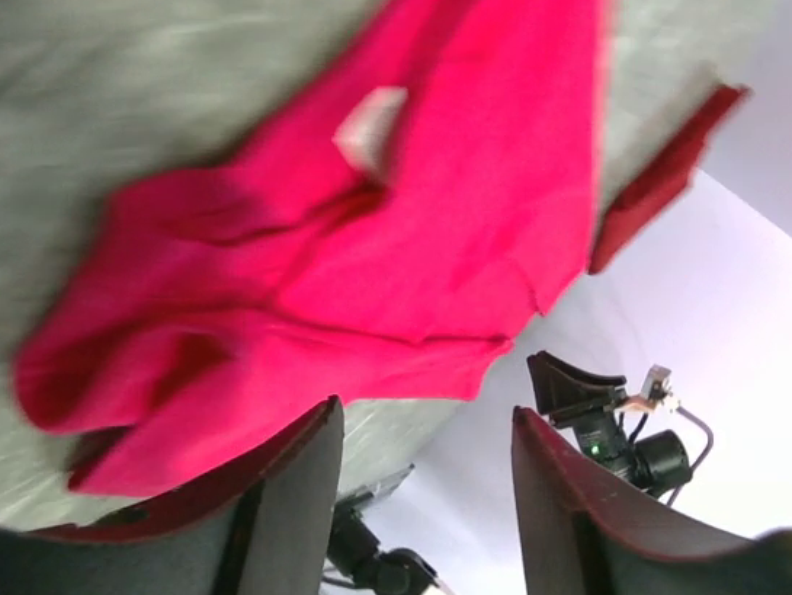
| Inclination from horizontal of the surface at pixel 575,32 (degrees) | 3 |
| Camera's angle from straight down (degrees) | 71 |
